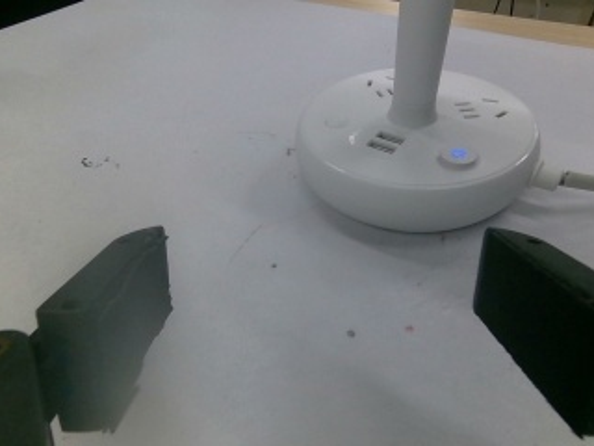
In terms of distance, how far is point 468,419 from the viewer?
12.8 cm

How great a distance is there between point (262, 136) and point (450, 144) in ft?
0.385

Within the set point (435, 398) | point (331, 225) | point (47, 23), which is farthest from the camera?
point (47, 23)

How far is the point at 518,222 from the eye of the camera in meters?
0.186

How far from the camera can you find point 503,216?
189 millimetres

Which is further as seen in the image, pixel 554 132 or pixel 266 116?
pixel 266 116

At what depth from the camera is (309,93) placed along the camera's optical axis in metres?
0.289

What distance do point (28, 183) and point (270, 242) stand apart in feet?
0.538

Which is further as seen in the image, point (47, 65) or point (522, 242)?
point (47, 65)

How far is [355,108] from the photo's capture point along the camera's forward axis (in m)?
0.212

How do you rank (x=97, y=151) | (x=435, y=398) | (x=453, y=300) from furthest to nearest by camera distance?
(x=97, y=151)
(x=453, y=300)
(x=435, y=398)

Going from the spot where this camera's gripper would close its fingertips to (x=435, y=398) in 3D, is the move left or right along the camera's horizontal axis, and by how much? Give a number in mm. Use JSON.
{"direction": "right", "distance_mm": 40}

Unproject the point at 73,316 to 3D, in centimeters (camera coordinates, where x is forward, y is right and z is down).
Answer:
(6.2, -3.5, 1.5)

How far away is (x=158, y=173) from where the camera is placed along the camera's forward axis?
0.236 m

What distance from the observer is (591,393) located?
0.067 metres

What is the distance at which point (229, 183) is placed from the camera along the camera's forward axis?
0.224 metres

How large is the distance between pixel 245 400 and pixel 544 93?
26.1 centimetres

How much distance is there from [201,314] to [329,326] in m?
0.052

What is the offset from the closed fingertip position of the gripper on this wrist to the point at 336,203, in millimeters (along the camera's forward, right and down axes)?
(75, 13, -15)

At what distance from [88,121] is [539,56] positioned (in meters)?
0.335

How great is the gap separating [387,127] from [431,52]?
0.125 ft

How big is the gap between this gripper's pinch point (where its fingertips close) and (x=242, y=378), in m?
0.063

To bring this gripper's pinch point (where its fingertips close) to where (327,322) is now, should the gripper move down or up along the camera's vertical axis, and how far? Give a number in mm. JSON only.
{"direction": "down", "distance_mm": 32}

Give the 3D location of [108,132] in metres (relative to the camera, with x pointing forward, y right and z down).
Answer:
(0.276, -0.131, -0.063)

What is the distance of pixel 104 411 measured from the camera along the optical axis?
6.7 centimetres

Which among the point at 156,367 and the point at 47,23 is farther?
the point at 47,23

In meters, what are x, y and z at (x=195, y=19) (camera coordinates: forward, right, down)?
(0.432, -0.110, -0.220)
